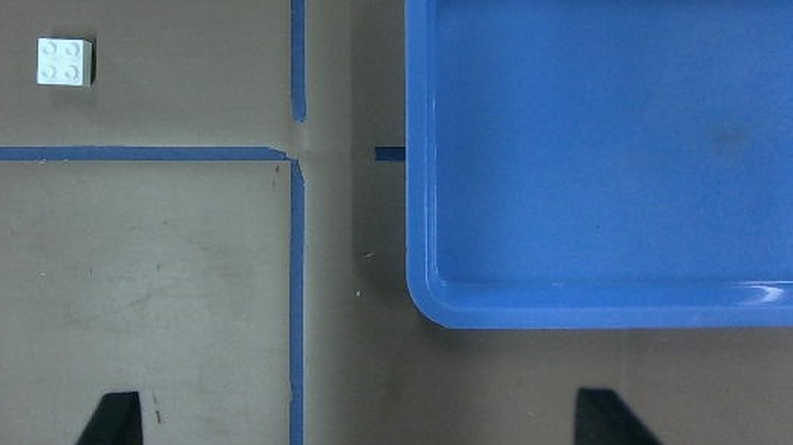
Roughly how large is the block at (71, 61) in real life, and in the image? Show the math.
Actual size ≈ 3.6 cm
Edges: (39, 60), (91, 63)
Apparent size = √((91 − 39)² + (63 − 60)²) = 52 px
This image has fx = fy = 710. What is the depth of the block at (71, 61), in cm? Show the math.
Depth = focal length × actual size / apparent size = 710 × 3.6 / 52 = 49.2 cm
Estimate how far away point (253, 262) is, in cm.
52.1
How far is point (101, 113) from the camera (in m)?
0.519
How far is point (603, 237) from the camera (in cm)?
51.4
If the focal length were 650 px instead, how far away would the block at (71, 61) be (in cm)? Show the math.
Depth = focal length × actual size / apparent size = 650 × 3.6 / 52 = 45.0 cm
